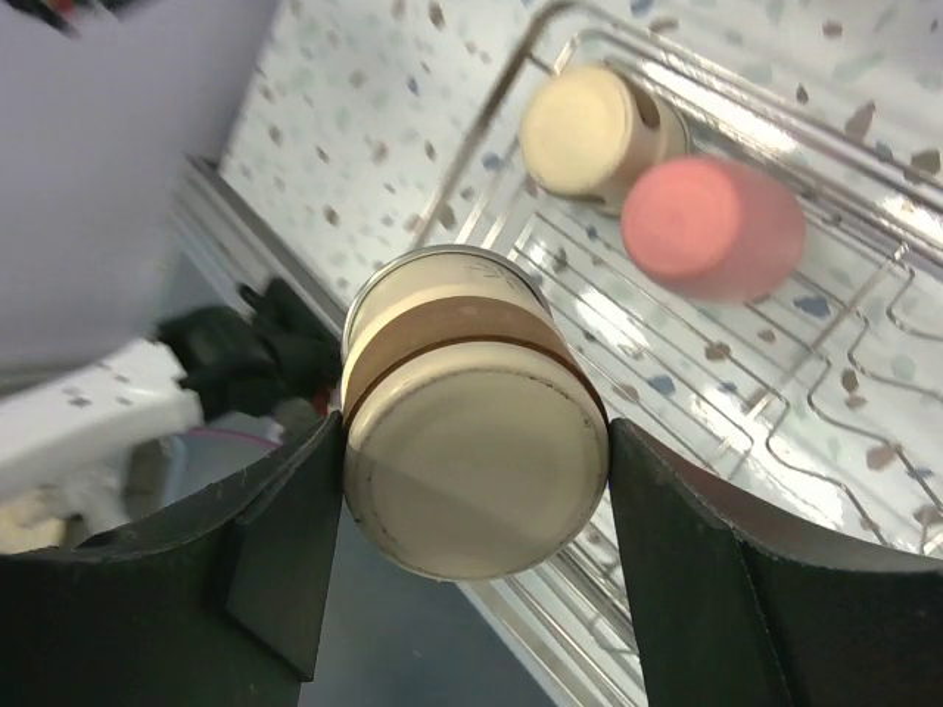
Q1. To slide the red-pink cup to the nearest side edge of the photo, which way should it move, left or right?
A1. right

Q2. Which way does the red-pink cup travel if it's shoved outward, away from the photo's middle, right or left?
A2. right

